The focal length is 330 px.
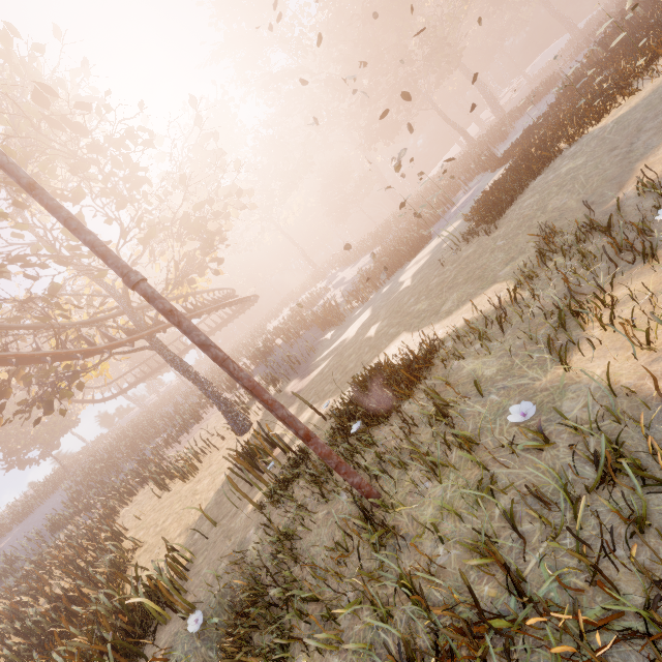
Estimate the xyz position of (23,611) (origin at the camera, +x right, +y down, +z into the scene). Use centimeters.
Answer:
(-1401, 1279, 1507)

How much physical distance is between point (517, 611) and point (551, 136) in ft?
42.9

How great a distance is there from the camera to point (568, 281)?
4.57 metres

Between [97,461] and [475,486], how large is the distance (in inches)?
1756

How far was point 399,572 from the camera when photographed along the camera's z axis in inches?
111

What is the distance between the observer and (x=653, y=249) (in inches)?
160

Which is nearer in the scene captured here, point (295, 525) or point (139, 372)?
point (295, 525)

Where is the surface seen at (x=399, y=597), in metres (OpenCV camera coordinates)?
(0.55, 2.12, 2.63)

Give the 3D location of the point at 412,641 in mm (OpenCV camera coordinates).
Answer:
(611, 2338, 2490)

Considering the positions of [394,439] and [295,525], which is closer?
[394,439]

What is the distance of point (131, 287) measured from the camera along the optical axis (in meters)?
3.60

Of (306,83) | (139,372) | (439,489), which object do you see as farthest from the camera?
(139,372)

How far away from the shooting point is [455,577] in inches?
102

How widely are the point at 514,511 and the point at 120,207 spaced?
15.1m

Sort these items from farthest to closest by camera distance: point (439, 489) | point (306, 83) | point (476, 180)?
point (476, 180) → point (306, 83) → point (439, 489)

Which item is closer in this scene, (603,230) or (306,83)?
(603,230)

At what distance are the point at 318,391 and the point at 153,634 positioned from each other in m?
7.43

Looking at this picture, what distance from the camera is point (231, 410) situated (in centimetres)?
1561

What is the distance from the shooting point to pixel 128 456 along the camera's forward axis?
2905 centimetres

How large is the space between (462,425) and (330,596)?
235 cm

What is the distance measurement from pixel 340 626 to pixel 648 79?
1268cm

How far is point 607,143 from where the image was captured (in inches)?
298

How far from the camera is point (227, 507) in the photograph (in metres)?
10.0
